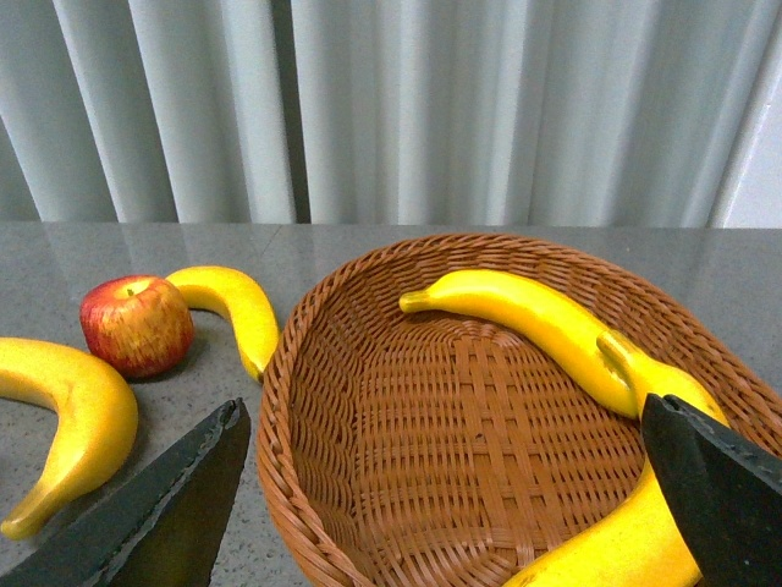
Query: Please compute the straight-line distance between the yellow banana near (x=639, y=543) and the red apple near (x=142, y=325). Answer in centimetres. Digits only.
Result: 31
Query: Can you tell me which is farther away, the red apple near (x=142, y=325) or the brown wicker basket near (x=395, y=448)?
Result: red apple
